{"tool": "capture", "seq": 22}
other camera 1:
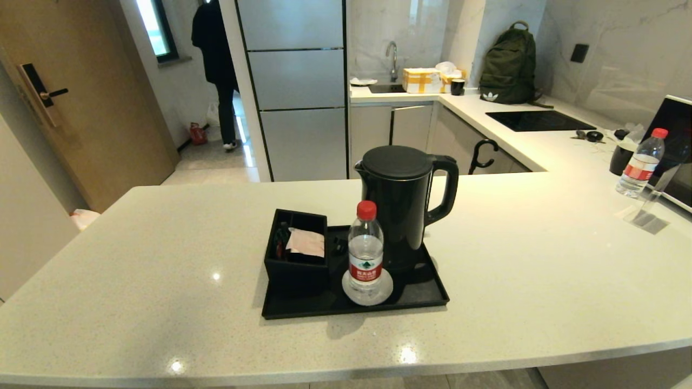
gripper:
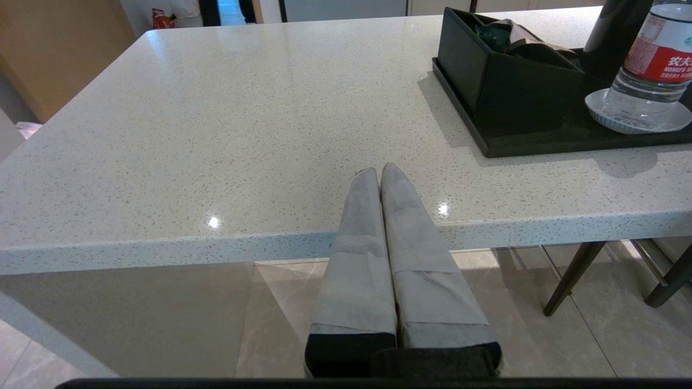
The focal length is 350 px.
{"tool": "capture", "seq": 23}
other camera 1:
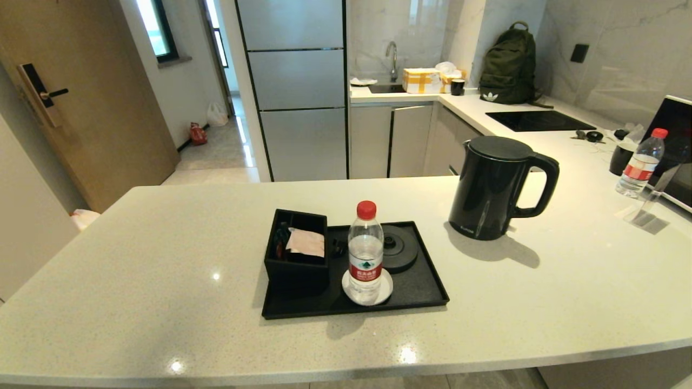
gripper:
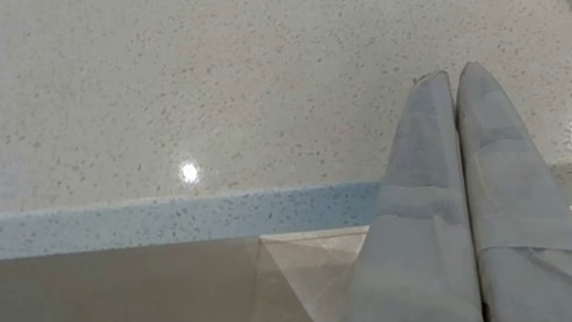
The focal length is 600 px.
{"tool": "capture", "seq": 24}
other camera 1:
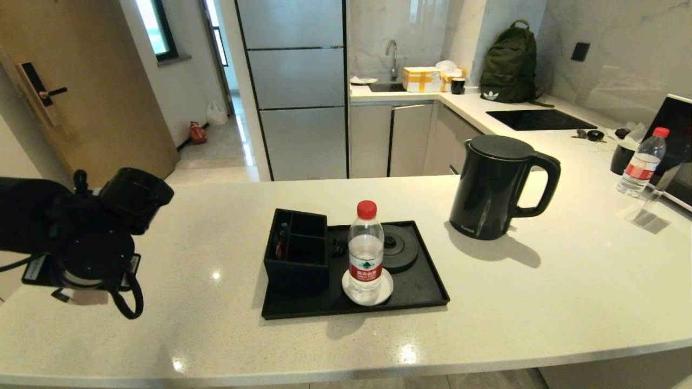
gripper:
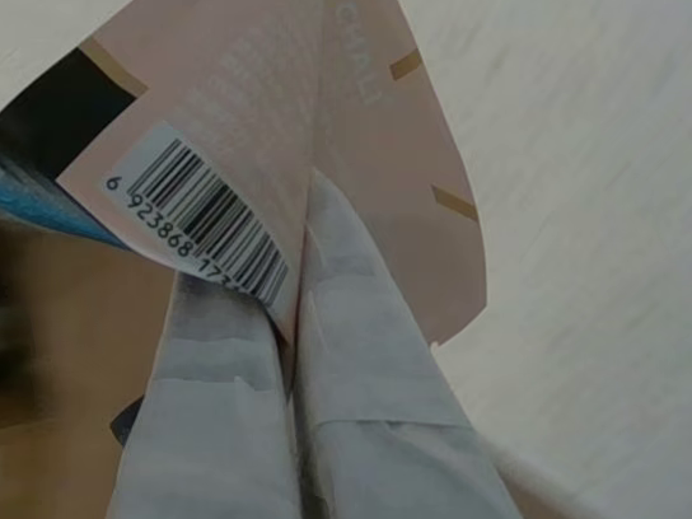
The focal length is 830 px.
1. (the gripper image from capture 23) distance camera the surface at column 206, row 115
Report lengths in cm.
approximately 37cm
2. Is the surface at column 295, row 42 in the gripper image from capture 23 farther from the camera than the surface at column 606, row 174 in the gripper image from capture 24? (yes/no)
yes
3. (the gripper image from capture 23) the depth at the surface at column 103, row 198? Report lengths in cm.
approximately 34cm
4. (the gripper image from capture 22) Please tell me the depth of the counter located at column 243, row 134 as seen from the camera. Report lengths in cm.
approximately 43cm
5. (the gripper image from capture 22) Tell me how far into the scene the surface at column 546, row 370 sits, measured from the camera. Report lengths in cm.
approximately 102cm
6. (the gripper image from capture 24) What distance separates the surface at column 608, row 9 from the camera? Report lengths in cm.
approximately 25cm
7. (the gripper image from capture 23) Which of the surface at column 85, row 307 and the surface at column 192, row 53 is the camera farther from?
the surface at column 85, row 307
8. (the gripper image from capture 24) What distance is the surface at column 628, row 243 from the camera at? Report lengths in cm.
approximately 25cm
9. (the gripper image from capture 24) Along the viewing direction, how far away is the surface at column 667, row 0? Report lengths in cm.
approximately 24cm
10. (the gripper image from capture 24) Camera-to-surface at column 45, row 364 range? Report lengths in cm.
approximately 171cm
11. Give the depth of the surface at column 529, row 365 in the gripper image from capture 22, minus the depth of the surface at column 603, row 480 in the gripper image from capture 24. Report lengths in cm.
77cm
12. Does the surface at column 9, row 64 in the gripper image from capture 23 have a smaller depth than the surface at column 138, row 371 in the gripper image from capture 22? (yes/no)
yes
